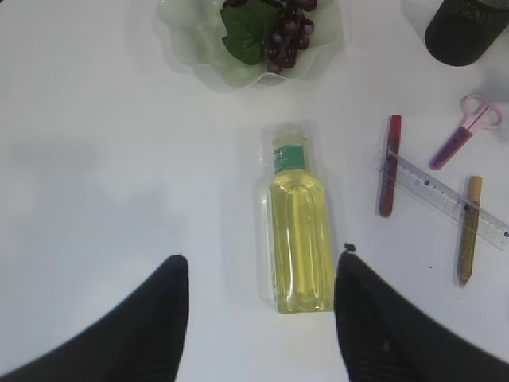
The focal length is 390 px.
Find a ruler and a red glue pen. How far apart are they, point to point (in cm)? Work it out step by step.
Ruler: pixel (444, 200), depth ~ 45.8 cm
Red glue pen: pixel (389, 165), depth ~ 46.6 cm
Difference across the image ~ 7.3 cm
Depth difference = 46.6 - 45.8 = 0.8 cm
Distance = sqrt(difference across the image**2 + depth difference**2) = sqrt(7.3**2 + 0.8**2) = 7.3 cm
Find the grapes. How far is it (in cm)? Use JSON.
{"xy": [278, 37], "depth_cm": 47.7}
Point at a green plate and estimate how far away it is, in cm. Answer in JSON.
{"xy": [191, 48], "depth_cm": 48.8}
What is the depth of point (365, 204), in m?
0.459
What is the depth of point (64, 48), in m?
0.527
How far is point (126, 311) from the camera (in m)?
0.085
